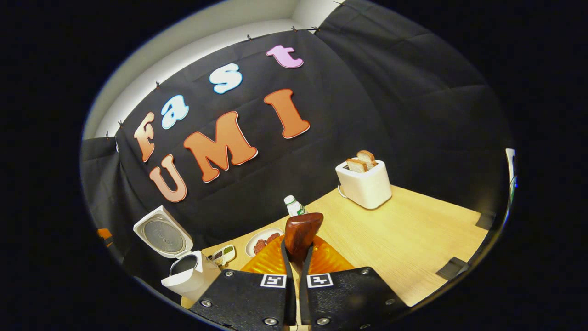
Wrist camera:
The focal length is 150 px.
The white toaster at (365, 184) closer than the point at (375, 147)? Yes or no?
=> Yes.
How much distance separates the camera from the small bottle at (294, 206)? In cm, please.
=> 47.6 centimeters.
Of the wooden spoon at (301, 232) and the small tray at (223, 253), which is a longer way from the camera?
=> The small tray.
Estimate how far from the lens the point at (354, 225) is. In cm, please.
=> 44.0 centimeters.
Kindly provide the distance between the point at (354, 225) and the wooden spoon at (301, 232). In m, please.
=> 0.426 meters.
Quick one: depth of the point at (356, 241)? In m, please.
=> 0.364 meters.
